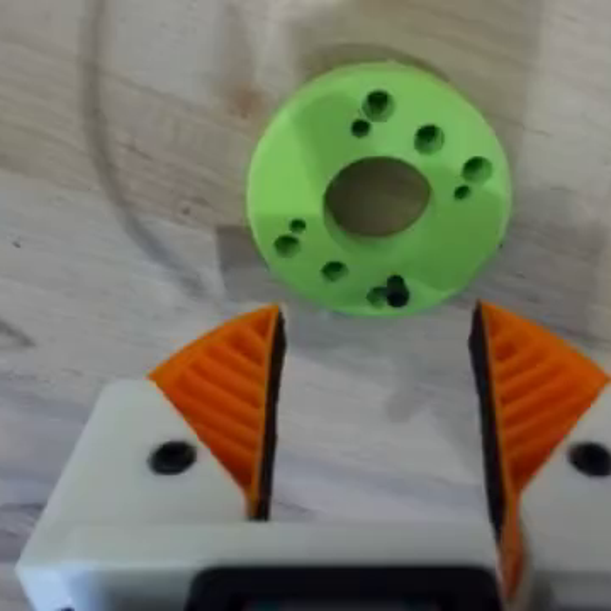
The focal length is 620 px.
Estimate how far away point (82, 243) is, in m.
0.232
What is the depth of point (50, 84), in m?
0.202
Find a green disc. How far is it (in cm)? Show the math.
Position in the image: (372, 111)
Edges: (297, 290), (459, 93)
Size in pixels = sqrt((459 - 297)^2 + (290 - 93)^2) = 255 px
Actual size ≈ 8.5 cm
Depth = focal length * actual size / size in pixels = 620 * 8.5 / 255 = 20.7 cm
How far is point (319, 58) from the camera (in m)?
0.199
